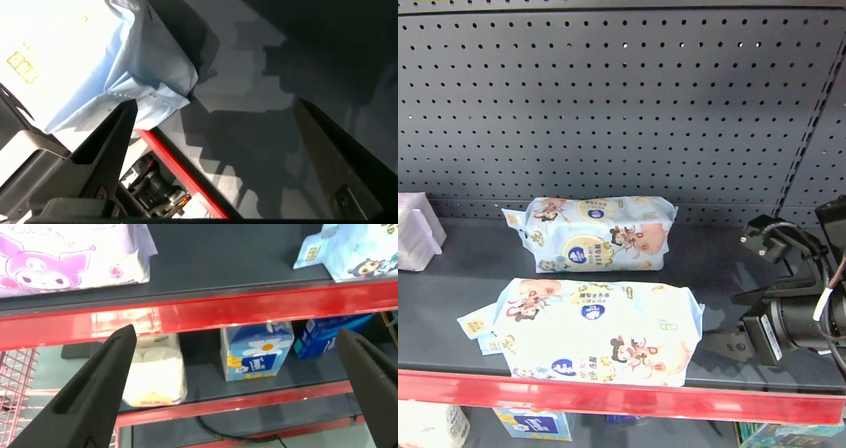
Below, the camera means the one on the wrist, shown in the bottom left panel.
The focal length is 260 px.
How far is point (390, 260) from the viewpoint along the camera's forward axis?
0.26 metres

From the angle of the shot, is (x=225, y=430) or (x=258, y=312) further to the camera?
(x=225, y=430)

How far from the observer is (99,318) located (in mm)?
296

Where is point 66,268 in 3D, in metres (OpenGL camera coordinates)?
(-0.124, 0.063, -0.250)

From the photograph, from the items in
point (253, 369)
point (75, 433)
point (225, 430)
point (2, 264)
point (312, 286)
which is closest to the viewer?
point (75, 433)

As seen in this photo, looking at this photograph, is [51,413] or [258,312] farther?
[258,312]

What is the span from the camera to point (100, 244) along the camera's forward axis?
9.30 inches

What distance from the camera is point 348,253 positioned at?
25.8cm

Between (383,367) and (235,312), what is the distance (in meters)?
0.21

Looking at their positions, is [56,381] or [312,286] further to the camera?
[56,381]

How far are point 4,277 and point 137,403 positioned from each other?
1.464ft

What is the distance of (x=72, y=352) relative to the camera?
1.23 metres

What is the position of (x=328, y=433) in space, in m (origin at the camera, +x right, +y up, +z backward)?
(0.563, -0.428, -1.081)

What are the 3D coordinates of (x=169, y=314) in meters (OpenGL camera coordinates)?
(-0.035, 0.024, -0.299)

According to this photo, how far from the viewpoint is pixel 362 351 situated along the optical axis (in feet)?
0.35

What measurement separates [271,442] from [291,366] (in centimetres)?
51.5

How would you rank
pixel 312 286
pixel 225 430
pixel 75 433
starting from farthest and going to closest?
pixel 225 430
pixel 312 286
pixel 75 433

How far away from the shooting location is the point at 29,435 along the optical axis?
2.69 inches

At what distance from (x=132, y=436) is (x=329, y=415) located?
2.647ft

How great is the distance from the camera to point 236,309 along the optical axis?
30.0cm

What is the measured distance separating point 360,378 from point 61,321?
0.29 meters

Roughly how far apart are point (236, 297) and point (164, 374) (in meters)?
0.31

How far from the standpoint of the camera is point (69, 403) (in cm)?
8.1
